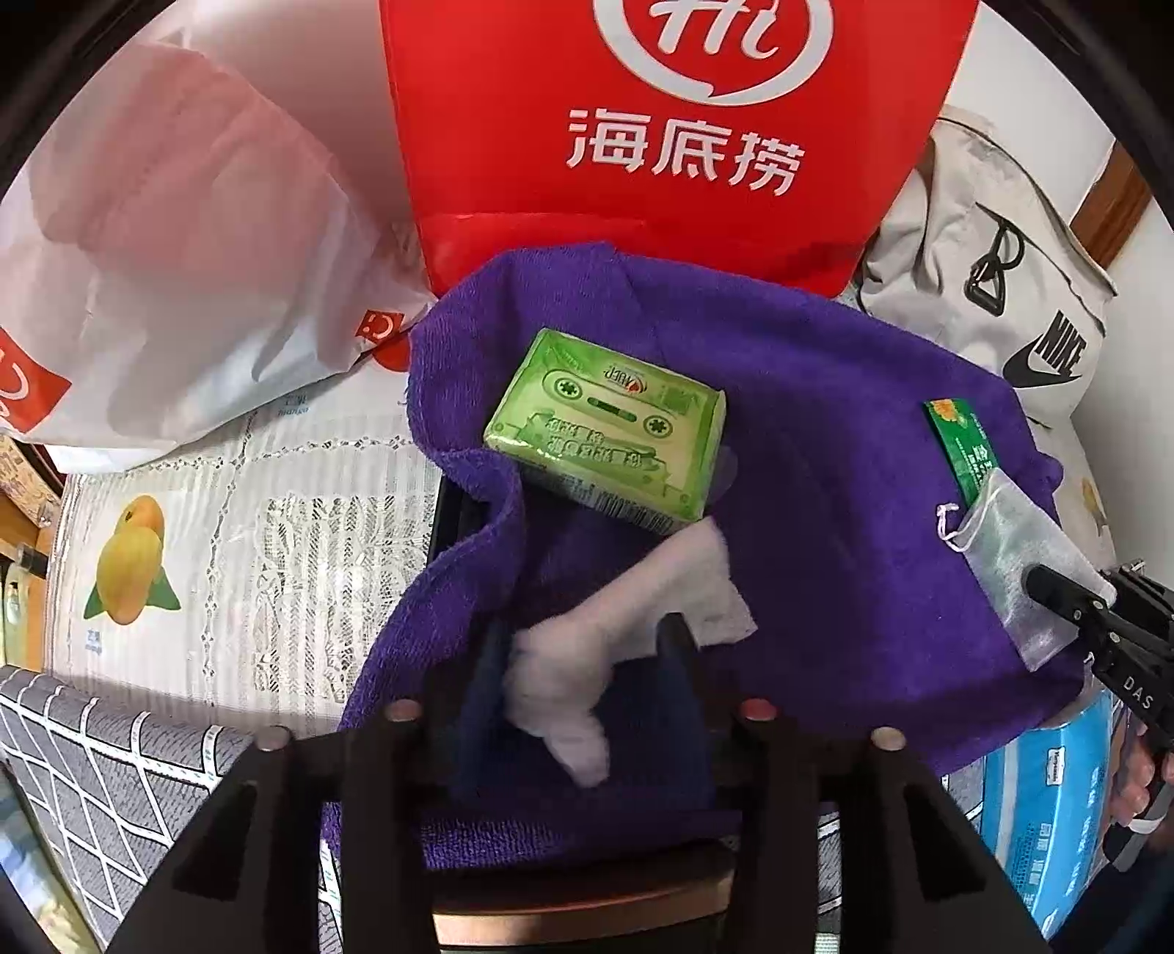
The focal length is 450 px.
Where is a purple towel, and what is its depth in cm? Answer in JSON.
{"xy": [844, 456], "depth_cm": 18.4}
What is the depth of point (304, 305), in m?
0.14
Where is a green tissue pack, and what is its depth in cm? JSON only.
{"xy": [609, 426], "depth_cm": 14.5}
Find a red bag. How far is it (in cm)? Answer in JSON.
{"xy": [660, 133], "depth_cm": 12.4}
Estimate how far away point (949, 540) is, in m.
0.17
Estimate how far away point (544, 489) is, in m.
0.15
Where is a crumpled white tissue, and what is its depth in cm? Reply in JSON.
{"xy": [587, 683], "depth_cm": 11.1}
